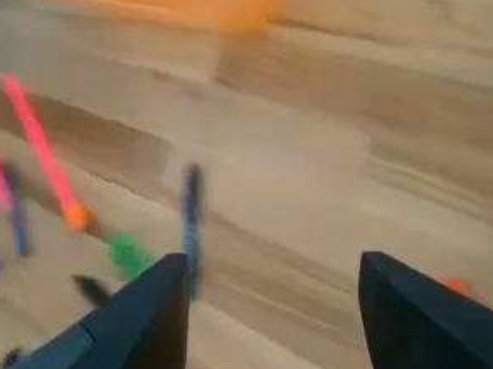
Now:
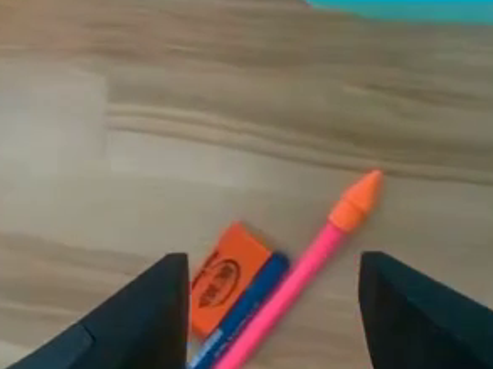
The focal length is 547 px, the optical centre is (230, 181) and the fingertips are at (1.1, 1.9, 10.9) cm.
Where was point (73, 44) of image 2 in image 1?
[352, 106]
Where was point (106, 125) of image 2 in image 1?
[365, 174]
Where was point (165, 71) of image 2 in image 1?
[422, 141]
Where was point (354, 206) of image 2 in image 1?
out of view
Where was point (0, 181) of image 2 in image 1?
[269, 197]
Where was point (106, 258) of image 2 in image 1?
[338, 278]
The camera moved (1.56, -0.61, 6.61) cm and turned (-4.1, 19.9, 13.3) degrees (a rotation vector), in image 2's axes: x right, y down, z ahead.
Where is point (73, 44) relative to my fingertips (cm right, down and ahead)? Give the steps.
Same point in image 1: (352, 106)
Lens distortion: small
Without the rotation = (352, 106) rotated by (4.1, -19.9, -13.3) degrees = (136, 63)
Disparity in x = 136 - 73 = 63 px
Pixels from centre = 136 - 230 = -94 px
Depth = (focal length * move right - pixels from centre * move ahead) / disparity = (547 * 1.56 - (-94) * 6.61) / 63 = (853.32 - (-621.34)) / 63 = 1474.66 / 63 = 23.4 cm
Right of the camera = (x - centre x) * depth / focal length = (73 - 230) * 23.4 / 547 = -6.7 cm
Down from the camera = (y - centre y) * depth / focal length = (44 - 181) * 23.4 / 547 = -5.9 cm
From the fingertips = (right, down, depth) - fingertips = (-6.7, -5.9, 23.4) - (1.1, 1.9, 10.9) = (-7.8, -7.8, 12.5) cm
Between the fingers? no
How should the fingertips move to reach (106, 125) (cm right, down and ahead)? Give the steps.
Same point in image 1: (365, 174)
Lens distortion: small
Without the rotation = (365, 174) rotated by (4.1, -19.9, -13.3) degrees = (164, 127)
Disparity in x = 164 - 106 = 58 px
Pixels from centre = 164 - 230 = -66 px
Depth = (focal length * move right - pixels from centre * move ahead) / disparity = (547 * 1.56 - (-66) * 6.61) / 58 = (853.32 - (-436.26)) / 58 = 1289.58 / 58 = 22.2 cm
Right of the camera = (x - centre x) * depth / focal length = (106 - 230) * 22.2 / 547 = -5.0 cm
Down from the camera = (y - centre y) * depth / focal length = (125 - 181) * 22.2 / 547 = -2.3 cm
From the fingertips = (right, down, depth) - fingertips = (-5.0, -2.3, 22.2) - (1.1, 1.9, 10.9) = (-6.1, -4.2, 11.3) cm
Between the fingers? no
